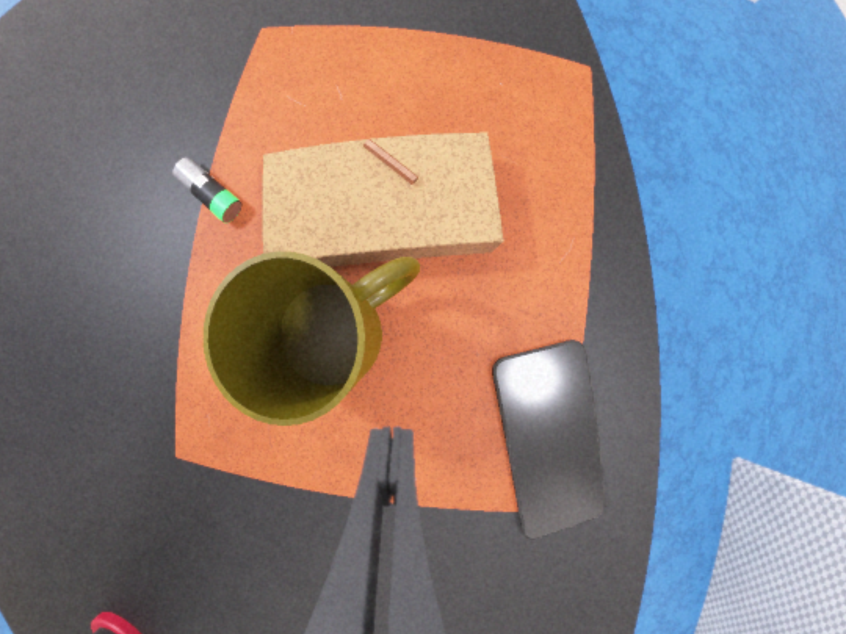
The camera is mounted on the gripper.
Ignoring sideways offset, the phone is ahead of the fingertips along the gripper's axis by 105mm.
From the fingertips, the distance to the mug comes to 192mm.
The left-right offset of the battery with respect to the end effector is 160mm to the left.
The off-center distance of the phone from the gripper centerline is 101mm to the right.
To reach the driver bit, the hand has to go left.
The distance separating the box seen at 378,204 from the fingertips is 176mm.
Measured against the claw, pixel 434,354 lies right.
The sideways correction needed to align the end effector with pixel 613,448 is 162mm to the right.
